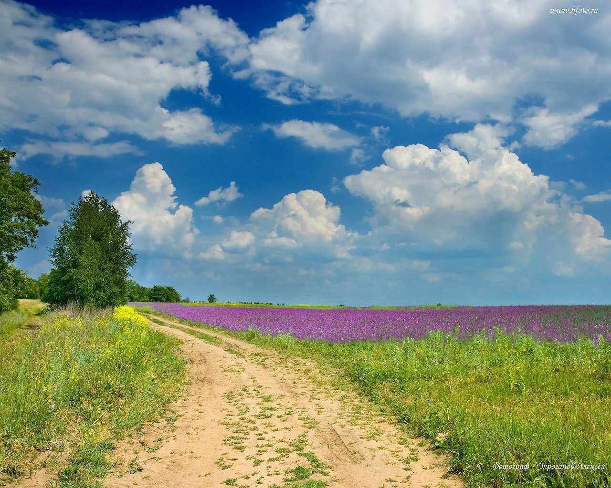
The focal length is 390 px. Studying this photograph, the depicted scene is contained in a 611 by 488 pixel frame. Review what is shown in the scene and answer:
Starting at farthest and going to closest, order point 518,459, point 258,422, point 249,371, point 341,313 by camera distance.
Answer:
1. point 341,313
2. point 249,371
3. point 258,422
4. point 518,459

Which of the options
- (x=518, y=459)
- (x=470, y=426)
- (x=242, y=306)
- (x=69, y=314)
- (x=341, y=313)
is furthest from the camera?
(x=242, y=306)

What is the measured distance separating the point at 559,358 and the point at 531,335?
4498 mm

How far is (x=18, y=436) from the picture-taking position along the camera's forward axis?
6.38 meters

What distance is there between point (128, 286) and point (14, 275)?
9.32 meters

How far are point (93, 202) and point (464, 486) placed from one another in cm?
3485

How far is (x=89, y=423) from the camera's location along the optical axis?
7531mm

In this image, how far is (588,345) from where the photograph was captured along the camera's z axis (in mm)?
11914

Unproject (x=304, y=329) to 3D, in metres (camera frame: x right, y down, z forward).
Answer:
(-0.04, 4.66, 21.17)

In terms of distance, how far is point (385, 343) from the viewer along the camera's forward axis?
1591cm

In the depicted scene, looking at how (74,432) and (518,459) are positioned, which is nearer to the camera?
(518,459)

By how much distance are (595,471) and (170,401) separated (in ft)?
28.4

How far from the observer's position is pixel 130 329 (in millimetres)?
16672

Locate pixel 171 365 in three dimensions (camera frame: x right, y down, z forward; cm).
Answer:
(-458, 417, 1324)

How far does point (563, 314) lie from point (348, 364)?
1748cm

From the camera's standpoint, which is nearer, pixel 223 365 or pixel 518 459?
pixel 518 459

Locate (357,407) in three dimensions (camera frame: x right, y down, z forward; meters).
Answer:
(1.19, 3.72, 8.79)

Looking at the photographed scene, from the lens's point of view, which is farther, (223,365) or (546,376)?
(223,365)

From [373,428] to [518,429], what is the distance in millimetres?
2620

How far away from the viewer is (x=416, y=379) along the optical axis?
995 cm

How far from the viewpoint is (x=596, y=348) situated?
39.0ft

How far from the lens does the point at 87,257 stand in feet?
94.2

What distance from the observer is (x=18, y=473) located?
5.78 m
